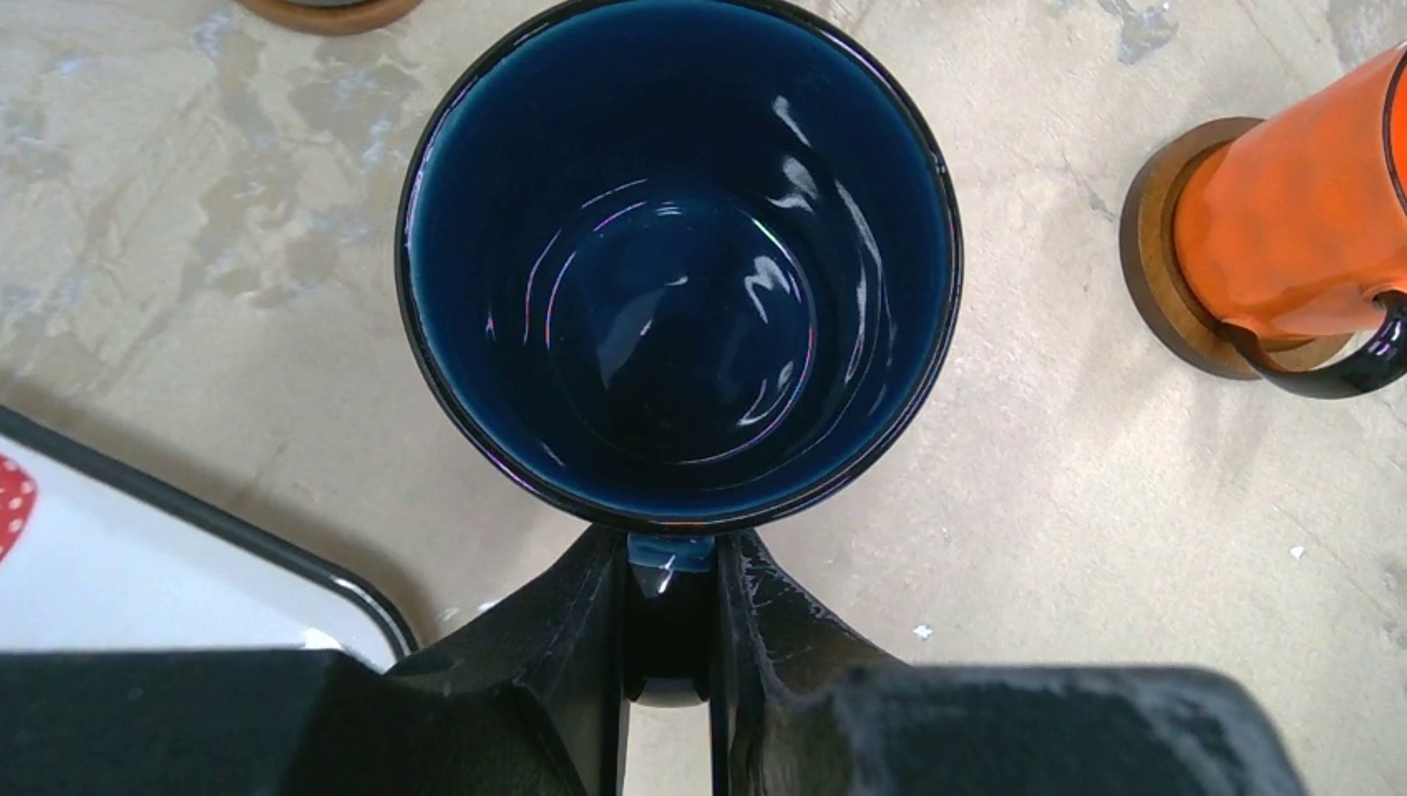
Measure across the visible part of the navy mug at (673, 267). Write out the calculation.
Actual span ~ 8.8 cm
Edge pixels: (397, 267), (959, 267)
Apparent span = 959 - 397 = 562 px
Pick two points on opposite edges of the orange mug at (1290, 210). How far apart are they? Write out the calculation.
Actual span ~ 9.8 cm
Edge pixels: (1290, 108), (1290, 390)
Apparent span = 390 - 108 = 282 px
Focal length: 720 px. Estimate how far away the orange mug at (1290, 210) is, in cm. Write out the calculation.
Distance = focal length * actual span / apparent span = 720 * 9.8 / 282 = 25.0 cm
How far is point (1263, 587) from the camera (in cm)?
28.7
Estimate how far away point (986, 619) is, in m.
0.269
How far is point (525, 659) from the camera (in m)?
0.073
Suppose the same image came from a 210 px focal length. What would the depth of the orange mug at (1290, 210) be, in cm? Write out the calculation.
Distance = focal length * actual span / apparent span = 210 * 9.8 / 282 = 7.3 cm
